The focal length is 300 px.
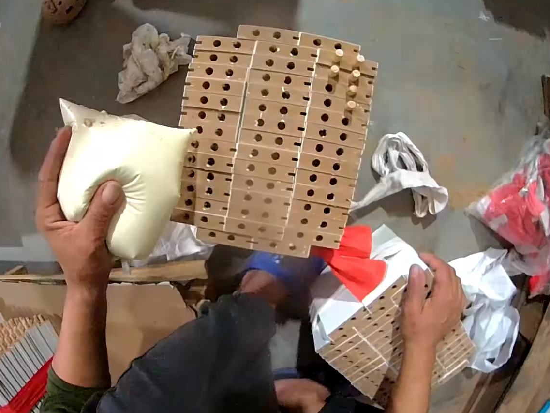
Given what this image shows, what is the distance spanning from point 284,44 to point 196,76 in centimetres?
9.2

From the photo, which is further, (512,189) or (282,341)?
(282,341)

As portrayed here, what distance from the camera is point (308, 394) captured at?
0.500 metres

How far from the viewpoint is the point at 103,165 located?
18.3cm

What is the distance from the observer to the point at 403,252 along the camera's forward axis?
39.8 centimetres

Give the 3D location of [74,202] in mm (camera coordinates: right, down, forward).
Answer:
(-146, -5, 181)

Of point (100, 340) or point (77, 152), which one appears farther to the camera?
point (100, 340)

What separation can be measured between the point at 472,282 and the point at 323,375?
365mm

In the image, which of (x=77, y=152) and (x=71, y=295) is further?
(x=71, y=295)

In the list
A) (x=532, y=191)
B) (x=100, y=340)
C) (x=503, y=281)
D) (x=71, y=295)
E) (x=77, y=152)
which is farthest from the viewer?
(x=503, y=281)

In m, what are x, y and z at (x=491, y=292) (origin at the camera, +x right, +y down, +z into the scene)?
(0.427, 0.159, 0.449)

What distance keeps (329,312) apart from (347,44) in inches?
13.16

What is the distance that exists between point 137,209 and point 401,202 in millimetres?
428

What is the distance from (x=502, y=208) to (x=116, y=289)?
0.677 m

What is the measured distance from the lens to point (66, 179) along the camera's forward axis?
0.595 feet

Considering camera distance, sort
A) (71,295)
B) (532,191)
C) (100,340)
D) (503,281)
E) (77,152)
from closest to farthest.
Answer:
(77,152) < (71,295) < (100,340) < (532,191) < (503,281)

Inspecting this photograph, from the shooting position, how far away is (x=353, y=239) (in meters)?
0.361

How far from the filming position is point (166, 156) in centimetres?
21.6

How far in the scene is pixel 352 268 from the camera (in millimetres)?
349

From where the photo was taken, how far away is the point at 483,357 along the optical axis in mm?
540

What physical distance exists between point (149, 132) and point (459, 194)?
52.5cm

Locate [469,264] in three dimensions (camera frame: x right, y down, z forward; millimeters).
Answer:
(391, 109, 495)

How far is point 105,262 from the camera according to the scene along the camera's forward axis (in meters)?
0.222
